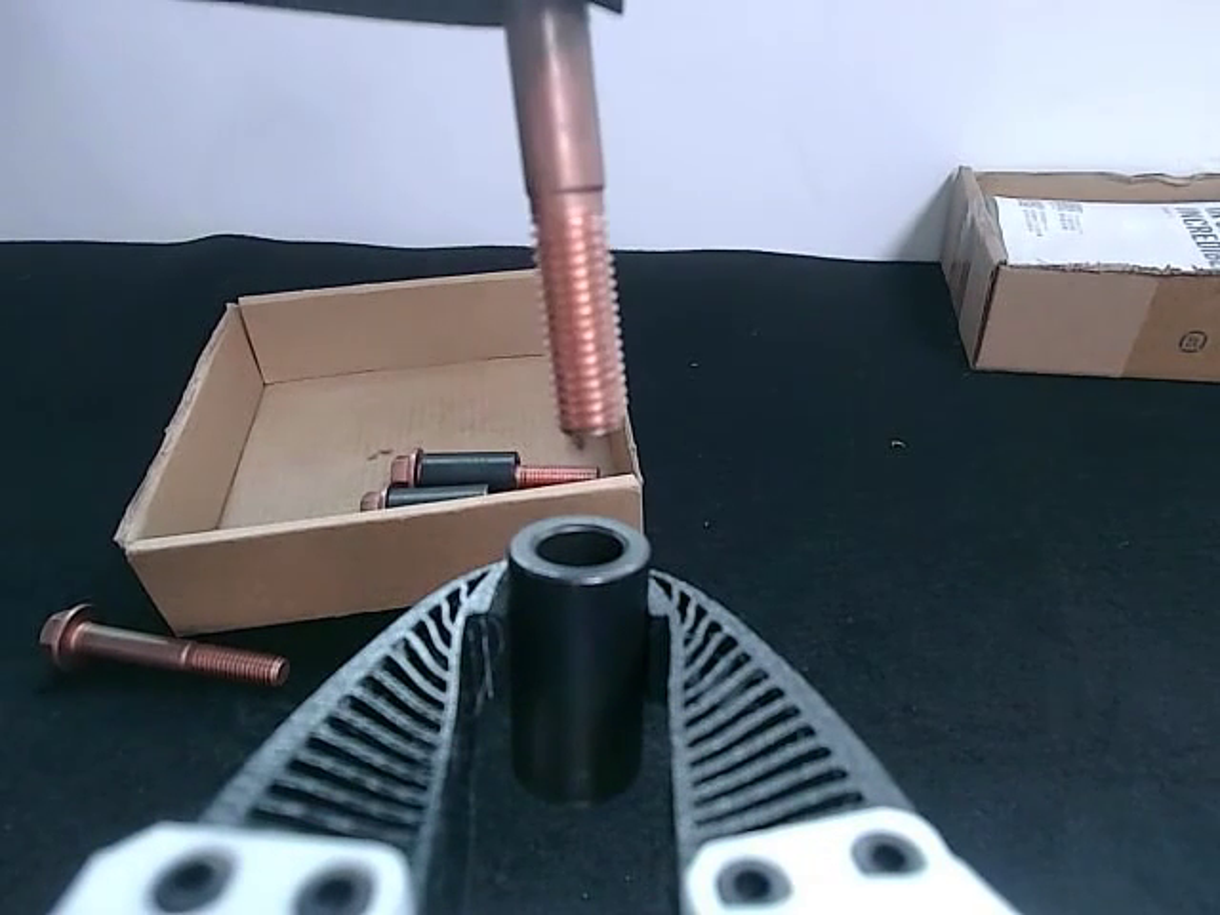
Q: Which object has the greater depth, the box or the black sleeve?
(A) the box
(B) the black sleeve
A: A
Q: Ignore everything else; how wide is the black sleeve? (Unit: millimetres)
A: 19 mm
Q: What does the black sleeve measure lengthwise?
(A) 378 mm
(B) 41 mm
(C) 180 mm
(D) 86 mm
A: B
